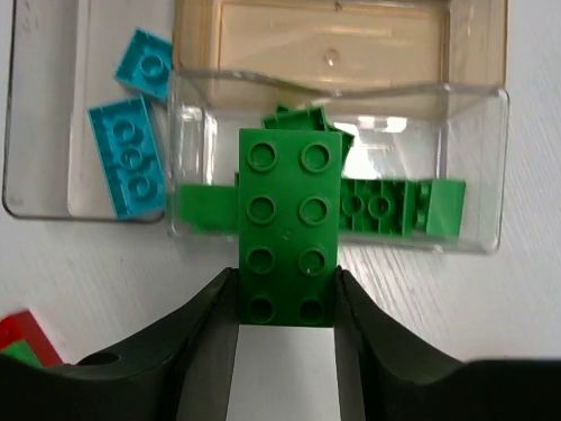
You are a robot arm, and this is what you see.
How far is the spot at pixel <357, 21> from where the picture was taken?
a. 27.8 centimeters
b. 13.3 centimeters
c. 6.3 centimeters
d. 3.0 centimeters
a
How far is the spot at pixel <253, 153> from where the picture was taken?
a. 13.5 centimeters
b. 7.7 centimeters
a
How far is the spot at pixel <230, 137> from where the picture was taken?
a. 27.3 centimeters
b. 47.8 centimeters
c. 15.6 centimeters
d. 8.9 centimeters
a
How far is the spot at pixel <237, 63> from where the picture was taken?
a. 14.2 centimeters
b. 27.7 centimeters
b
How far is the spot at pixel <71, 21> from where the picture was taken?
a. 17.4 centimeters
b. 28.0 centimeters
b
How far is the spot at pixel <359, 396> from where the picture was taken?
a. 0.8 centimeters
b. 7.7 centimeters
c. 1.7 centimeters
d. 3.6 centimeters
b
